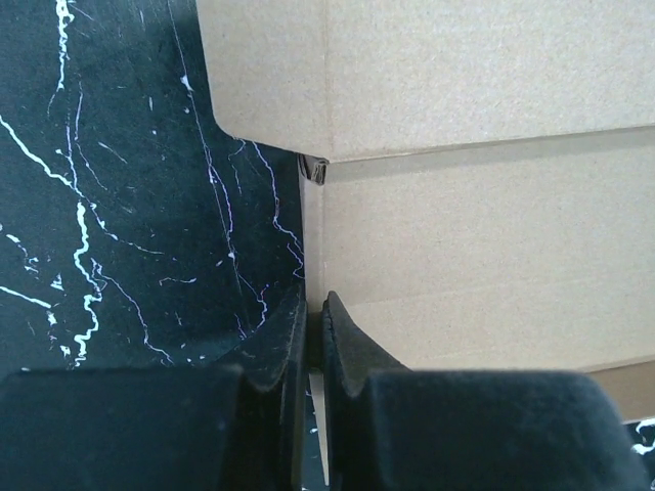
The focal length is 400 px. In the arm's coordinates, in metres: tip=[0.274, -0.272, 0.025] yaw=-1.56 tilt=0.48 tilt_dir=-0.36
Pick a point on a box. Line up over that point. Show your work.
Box: at (476, 133)
Going straight down, the gripper lands at: (311, 287)
Gap right in the picture ≈ 0.041 m
Gap up in the picture ≈ 0.063 m
Picture right, in the arm's axes = (cos(yaw), sin(yaw)) = (cos(-1.56), sin(-1.56)) = (0.011, -1.000)
Picture up, in the arm's axes = (-sin(yaw), cos(yaw)) = (1.000, 0.011)
Move = gap right * picture right + gap up * picture up = 0.041 * (0.011, -1.000) + 0.063 * (1.000, 0.011) = (0.063, -0.040) m
Goal = tip + move = (0.274, -0.272) + (0.063, -0.040) = (0.337, -0.312) m
Distance to move = sqrt(0.063^2 + (-0.040)^2) = 0.075 m
Lined up before moving (within 0.02 m)? 0.075 >= 0.02, so no
